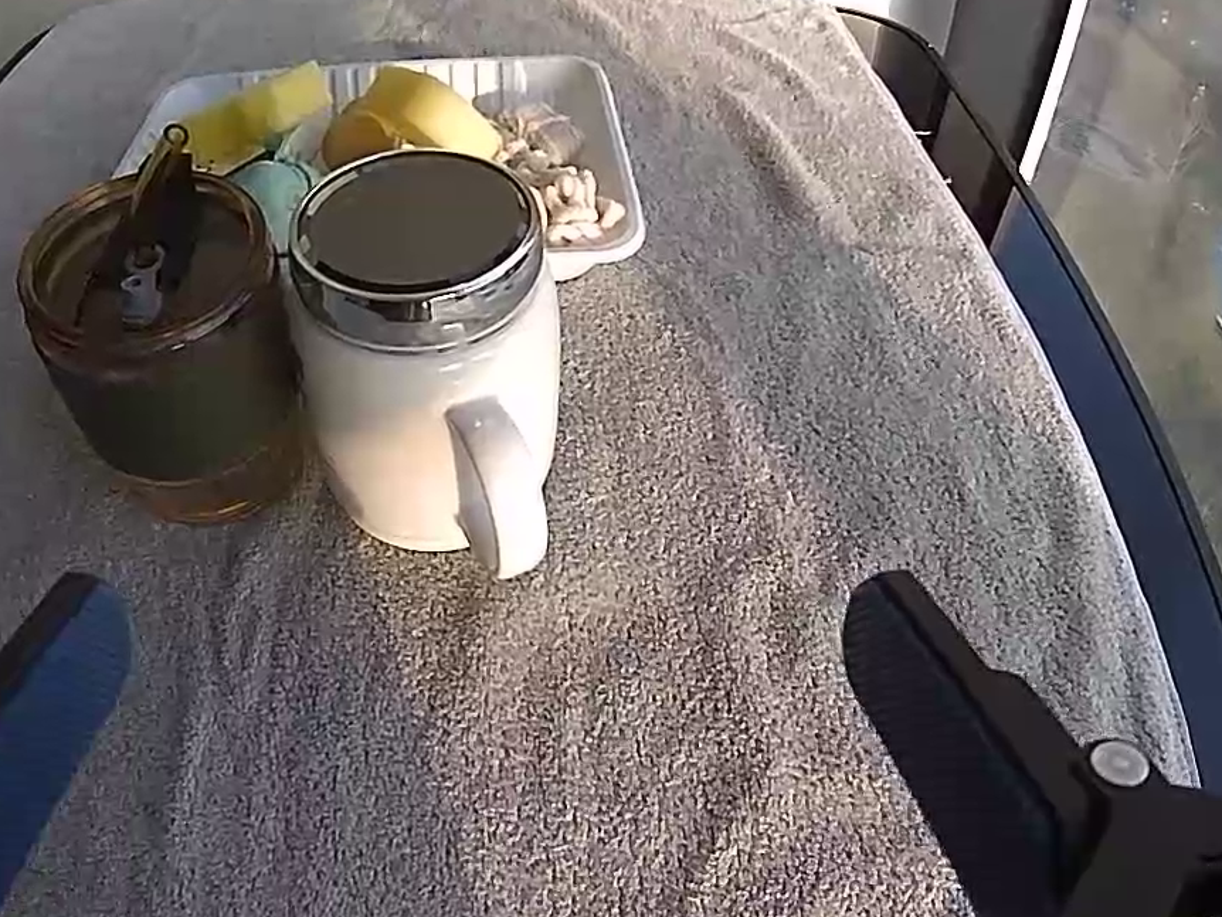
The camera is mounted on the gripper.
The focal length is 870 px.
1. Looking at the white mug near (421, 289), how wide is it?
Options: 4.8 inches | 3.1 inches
3.1 inches
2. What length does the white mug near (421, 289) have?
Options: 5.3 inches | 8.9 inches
5.3 inches
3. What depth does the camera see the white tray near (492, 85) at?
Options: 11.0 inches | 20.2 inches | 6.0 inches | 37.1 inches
20.2 inches
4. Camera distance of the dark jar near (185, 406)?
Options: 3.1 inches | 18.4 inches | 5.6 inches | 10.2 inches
10.2 inches
